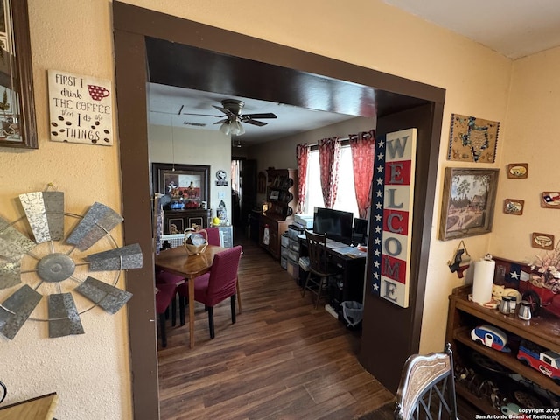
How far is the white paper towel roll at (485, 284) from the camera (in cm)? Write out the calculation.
Edge pixels: (485, 258), (480, 304)
Actual size ≈ 30.3 cm
Size in pixels = √((485 - 480)² + (304 - 258)²) = 46 px
Focal length ≈ 250 px
Distance from the camera = focal length × actual size / size in pixels = 250 × 30.3 / 46 = 164.7 cm
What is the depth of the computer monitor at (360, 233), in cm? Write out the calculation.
Edge pixels: (356, 217), (355, 245)
Actual size ≈ 36.2 cm
Size in pixels = √((356 - 355)² + (245 - 217)²) = 28 px
Distance from the camera = focal length × actual size / size in pixels = 250 × 36.2 / 28 = 323.2 cm
